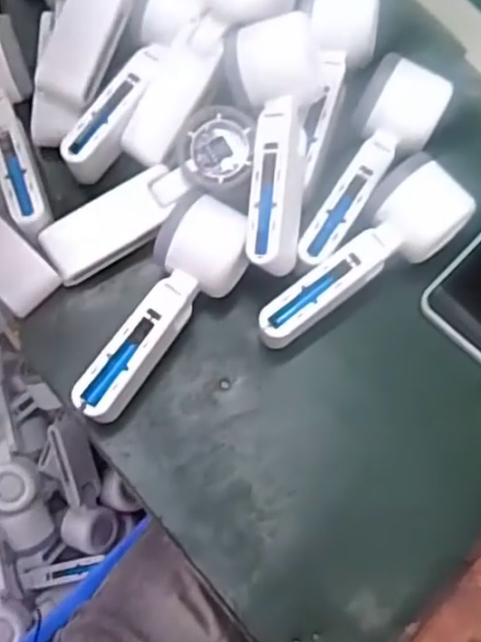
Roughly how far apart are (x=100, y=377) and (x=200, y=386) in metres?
0.072

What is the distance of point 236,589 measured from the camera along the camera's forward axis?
44.9cm

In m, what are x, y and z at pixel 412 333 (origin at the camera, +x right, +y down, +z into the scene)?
(0.117, 0.009, 0.499)

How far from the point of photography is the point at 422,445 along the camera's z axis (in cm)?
48.0

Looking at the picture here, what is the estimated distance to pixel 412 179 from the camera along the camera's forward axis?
1.607 feet

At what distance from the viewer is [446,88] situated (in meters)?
0.510

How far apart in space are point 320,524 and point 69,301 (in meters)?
0.226

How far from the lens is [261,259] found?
460 mm

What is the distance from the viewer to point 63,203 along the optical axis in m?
0.529

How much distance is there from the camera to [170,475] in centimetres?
47.4

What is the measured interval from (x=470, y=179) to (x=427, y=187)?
2.59 inches

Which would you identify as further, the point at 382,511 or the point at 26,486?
the point at 26,486

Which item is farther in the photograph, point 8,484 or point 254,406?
point 8,484

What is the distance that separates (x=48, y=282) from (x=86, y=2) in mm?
199

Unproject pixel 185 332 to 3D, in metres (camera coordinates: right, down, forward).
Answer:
(-0.039, 0.009, 0.506)

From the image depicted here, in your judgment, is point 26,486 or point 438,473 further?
point 26,486

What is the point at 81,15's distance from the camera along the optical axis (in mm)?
515

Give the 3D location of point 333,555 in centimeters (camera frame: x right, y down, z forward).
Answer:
(6.0, 15.2, 46.3)

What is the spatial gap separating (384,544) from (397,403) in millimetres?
93

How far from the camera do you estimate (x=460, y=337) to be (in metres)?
0.496

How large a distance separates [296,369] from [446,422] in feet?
0.345
